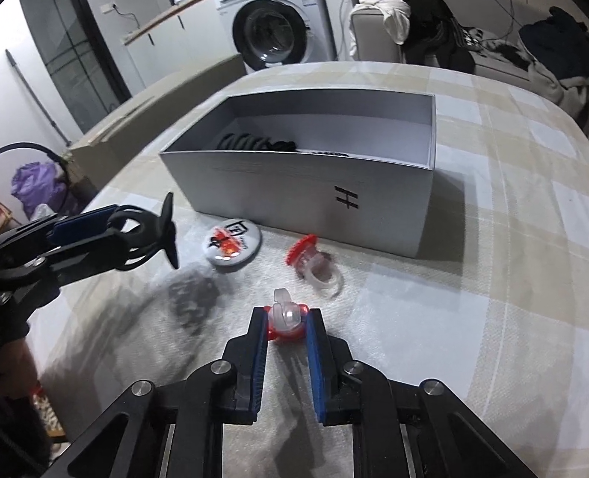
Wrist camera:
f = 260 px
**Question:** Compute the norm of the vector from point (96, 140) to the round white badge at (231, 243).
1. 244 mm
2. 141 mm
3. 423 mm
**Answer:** 3.

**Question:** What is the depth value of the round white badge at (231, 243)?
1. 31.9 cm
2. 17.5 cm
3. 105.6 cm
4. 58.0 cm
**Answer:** 2.

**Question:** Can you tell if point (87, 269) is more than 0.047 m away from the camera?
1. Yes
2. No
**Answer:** 1.

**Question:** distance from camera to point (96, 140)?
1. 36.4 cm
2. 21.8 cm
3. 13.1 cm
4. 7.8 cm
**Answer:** 1.

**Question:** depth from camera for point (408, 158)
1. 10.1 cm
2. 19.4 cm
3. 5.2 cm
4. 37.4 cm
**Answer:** 2.

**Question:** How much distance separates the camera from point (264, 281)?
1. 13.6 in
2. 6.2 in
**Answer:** 2.

